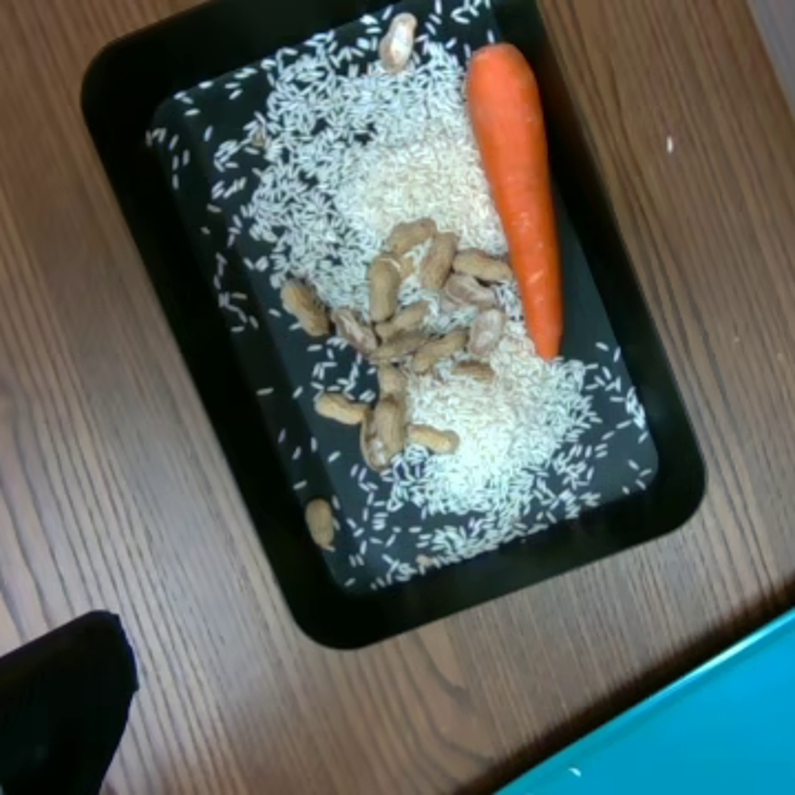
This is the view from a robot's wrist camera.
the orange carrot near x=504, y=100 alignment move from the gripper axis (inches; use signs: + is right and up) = [0.5, 2.1]
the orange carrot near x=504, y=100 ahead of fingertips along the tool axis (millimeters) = 247
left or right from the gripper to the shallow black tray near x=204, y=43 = left
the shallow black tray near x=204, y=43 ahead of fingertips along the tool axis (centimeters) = 26.9
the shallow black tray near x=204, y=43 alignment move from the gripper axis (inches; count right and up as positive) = [-4.5, 3.0]
